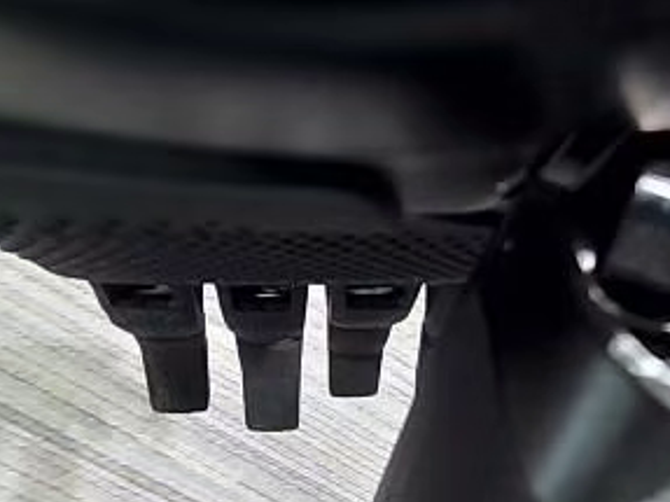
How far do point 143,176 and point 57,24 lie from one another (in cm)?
1.7

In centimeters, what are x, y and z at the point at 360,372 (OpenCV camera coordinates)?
(0.7, 3.2, 18.5)

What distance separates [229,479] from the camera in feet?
1.942

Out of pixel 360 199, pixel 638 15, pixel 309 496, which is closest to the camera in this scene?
pixel 638 15

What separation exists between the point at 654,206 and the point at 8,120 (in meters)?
0.055

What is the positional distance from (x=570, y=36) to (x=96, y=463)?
57.2 centimetres

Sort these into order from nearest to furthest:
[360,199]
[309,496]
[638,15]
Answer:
1. [638,15]
2. [360,199]
3. [309,496]

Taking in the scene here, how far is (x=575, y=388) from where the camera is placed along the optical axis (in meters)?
0.064

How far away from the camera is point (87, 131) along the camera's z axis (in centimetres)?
6.2

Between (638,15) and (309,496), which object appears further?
(309,496)

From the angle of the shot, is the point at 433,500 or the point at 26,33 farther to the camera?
the point at 433,500

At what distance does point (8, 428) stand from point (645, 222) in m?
0.563

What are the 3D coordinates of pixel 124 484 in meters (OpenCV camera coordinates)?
(-0.171, 0.189, 0.558)

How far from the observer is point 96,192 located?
7.1cm

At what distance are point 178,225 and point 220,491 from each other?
1.813 ft

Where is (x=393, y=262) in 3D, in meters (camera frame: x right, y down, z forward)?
(0.008, 0.002, 0.095)

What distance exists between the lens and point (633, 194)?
2.49 inches

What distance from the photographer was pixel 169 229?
0.272 feet

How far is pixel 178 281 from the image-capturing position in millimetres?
107

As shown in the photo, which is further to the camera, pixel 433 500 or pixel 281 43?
pixel 433 500

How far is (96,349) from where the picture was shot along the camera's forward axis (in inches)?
22.47

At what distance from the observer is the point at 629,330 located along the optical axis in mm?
65
